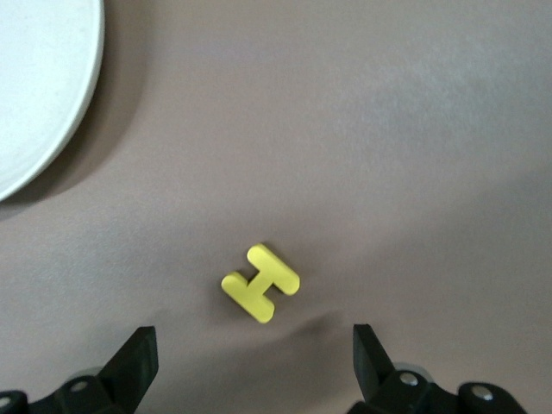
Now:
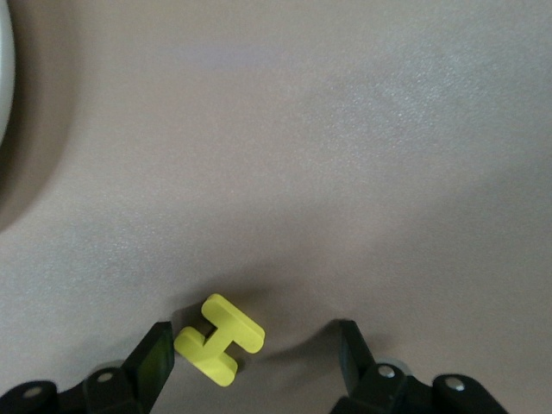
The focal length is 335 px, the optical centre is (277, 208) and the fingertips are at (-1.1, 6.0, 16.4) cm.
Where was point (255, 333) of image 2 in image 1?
[292, 277]
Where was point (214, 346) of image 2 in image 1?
[256, 287]
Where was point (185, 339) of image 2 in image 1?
[231, 281]
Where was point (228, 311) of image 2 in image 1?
[270, 258]
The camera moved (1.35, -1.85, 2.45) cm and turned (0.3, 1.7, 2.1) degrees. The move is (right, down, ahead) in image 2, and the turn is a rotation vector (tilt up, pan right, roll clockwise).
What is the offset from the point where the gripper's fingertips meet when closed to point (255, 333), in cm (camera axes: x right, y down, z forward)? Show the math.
In image 1: (292, 277)
Lens distortion: small
Without the rotation = (292, 277) rotated by (-0.3, -1.7, -2.1) degrees = (285, 278)
Disparity in y = 278 − 333 = -55 px
Pixels from centre = 278 − 208 = 70 px
Depth = (focal length × move down − pixels from centre × move ahead) / disparity = (335 × (-1.85) − 70 × 2.45) / (-55) = (-619.75 − 171.5) / (-55) = -791.25 / (-55) = 14.4 cm
Right of the camera = (x − centre x) × depth / focal length = (255 − 277) × 14.4 / 335 = -0.9 cm
Down from the camera = (y − centre y) × depth / focal length = (333 − 208) × 14.4 / 335 = 5.4 cm
Offset = (right, down, depth) − fingertips = (-0.9, 5.4, 14.4) − (-1.1, 6.0, 16.4) = (0.2, -0.6, -2.0) cm
Between the fingers? yes
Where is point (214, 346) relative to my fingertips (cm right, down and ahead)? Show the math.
In image 1: (256, 287)
Lens distortion: small
Without the rotation = (256, 287) rotated by (-0.3, -1.7, -2.1) degrees = (249, 290)
Disparity in y = 290 − 346 = -56 px
Pixels from centre = 290 − 208 = 82 px
Depth = (focal length × move down − pixels from centre × move ahead) / disparity = (335 × (-1.85) − 82 × 2.45) / (-56) = (-619.75 − 200.9) / (-56) = -820.65 / (-56) = 14.7 cm
Right of the camera = (x − centre x) × depth / focal length = (214 − 277) × 14.7 / 335 = -2.8 cm
Down from the camera = (y − centre y) × depth / focal length = (346 − 208) × 14.7 / 335 = 6.1 cm
Offset = (right, down, depth) − fingertips = (-2.8, 6.1, 14.7) − (-1.1, 6.0, 16.4) = (-1.7, 0.1, -1.7) cm
Between the fingers? yes
